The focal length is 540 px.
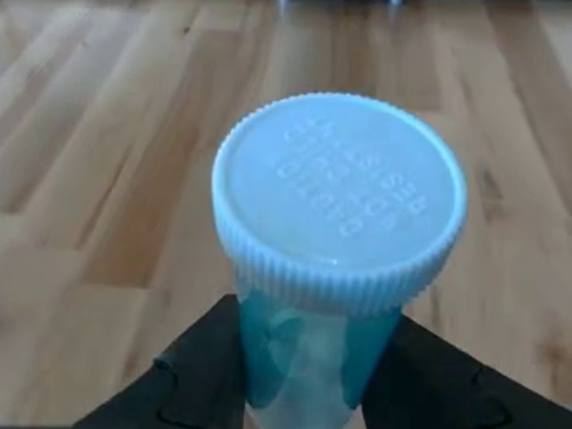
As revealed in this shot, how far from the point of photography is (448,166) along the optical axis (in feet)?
0.210

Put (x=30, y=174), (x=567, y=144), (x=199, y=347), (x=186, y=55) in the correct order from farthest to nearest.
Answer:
(x=186, y=55) > (x=567, y=144) > (x=30, y=174) > (x=199, y=347)

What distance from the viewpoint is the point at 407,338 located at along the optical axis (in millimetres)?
85

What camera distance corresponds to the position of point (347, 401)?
3.56 inches

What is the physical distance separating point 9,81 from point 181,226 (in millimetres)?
226

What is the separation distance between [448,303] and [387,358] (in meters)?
0.194

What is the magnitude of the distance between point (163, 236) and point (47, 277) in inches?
2.53

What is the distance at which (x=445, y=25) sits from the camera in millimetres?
483

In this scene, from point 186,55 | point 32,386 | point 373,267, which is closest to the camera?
point 373,267

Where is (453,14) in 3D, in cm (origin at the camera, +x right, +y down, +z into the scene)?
(15.2, -18.2, 50.0)

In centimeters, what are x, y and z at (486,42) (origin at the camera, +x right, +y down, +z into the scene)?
(16.7, -14.4, 46.0)

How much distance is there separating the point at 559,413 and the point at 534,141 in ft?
1.096

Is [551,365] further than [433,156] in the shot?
Yes

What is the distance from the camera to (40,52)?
0.449 m

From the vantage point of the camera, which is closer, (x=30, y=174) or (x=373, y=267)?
(x=373, y=267)

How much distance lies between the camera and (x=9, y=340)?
246 mm

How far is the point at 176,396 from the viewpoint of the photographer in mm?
64

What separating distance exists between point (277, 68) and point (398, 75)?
94 millimetres

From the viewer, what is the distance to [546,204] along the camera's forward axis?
318 millimetres

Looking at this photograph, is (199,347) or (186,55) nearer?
(199,347)

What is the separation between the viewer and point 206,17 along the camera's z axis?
0.496 metres

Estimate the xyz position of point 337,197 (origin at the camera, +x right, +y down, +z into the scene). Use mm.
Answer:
(6, -2, 60)

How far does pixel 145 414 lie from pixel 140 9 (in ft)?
1.696
